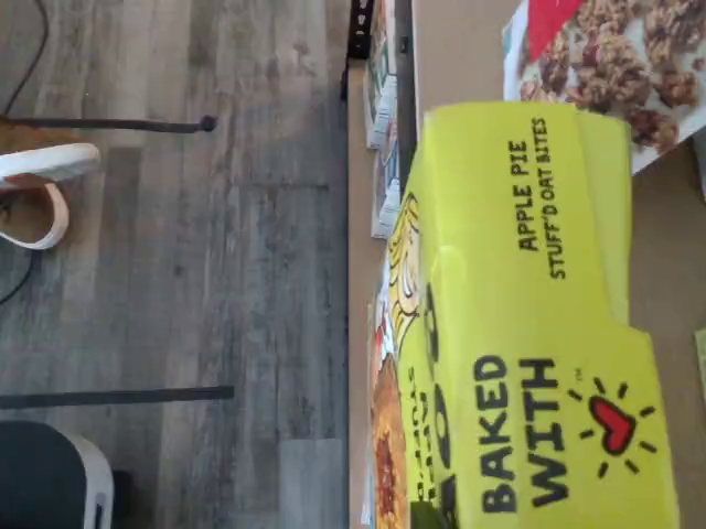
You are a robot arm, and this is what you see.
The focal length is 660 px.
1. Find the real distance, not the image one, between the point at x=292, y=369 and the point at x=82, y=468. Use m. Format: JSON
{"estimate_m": 0.421}
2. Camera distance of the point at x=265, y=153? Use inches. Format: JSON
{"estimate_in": 45.8}
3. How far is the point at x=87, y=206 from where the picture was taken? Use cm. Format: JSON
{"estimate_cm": 110.8}
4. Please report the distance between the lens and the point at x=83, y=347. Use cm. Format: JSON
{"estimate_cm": 102.8}
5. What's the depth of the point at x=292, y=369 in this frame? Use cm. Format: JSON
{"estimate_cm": 104.1}
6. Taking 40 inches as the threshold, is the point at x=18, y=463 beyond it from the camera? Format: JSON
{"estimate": false}
